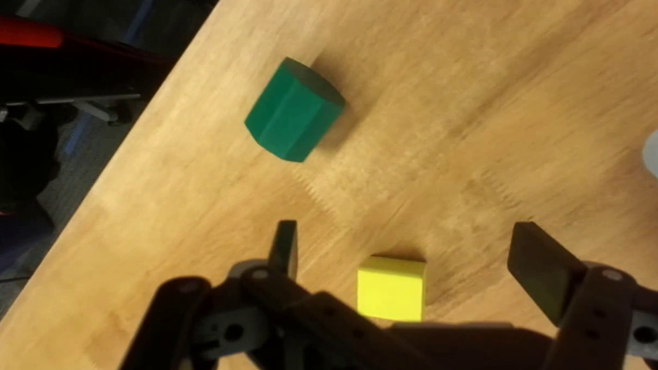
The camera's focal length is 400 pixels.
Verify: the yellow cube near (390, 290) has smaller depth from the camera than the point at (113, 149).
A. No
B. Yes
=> B
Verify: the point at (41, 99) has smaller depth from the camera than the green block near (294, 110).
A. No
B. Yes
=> A
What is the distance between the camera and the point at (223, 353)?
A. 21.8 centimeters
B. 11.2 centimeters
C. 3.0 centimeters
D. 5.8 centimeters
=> B
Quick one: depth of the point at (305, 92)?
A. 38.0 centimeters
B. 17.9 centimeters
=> B
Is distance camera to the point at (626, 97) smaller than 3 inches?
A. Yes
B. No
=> B
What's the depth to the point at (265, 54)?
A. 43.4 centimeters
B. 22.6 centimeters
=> B
